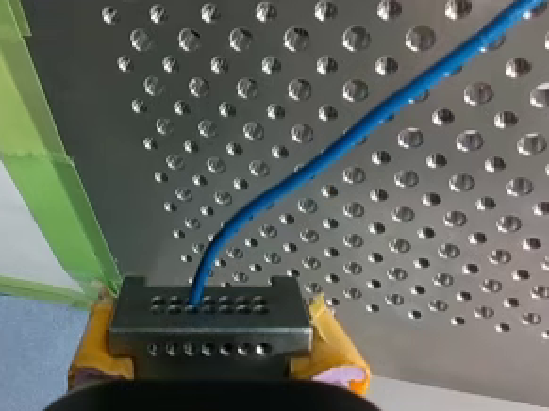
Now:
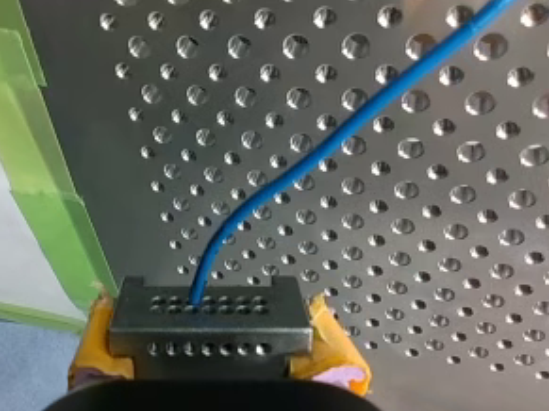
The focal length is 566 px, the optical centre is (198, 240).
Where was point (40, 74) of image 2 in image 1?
[24, 23]
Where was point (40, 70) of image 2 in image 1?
[24, 19]
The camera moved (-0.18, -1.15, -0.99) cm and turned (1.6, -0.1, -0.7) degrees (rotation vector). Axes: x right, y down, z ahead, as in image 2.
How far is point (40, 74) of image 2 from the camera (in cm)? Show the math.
In image 1: (24, 23)
Lens distortion: small
With the camera's turn undone = (24, 23) rotated by (-1.6, 0.1, 0.7) degrees = (29, 39)
Disparity in y = 39 − 74 = -35 px
Pixels from centre = 39 − 240 = -201 px
Depth = (focal length × move down − pixels from centre × move ahead) ÷ disparity = (566 × (-1.15) − (-201) × (-0.99)) ÷ (-35) = (-650.9 − 198.99) ÷ (-35) = -849.89 ÷ (-35) = 24.3 cm
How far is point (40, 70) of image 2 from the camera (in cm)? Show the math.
In image 1: (24, 19)
Lens distortion: small
With the camera's turn undone = (24, 19) rotated by (-1.6, 0.1, 0.7) degrees = (29, 35)
Disparity in y = 35 − 70 = -35 px
Pixels from centre = 35 − 240 = -205 px
Depth = (focal length × move down − pixels from centre × move ahead) ÷ disparity = (566 × (-1.15) − (-205) × (-0.99)) ÷ (-35) = (-650.9 − 202.95) ÷ (-35) = -853.85 ÷ (-35) = 24.4 cm
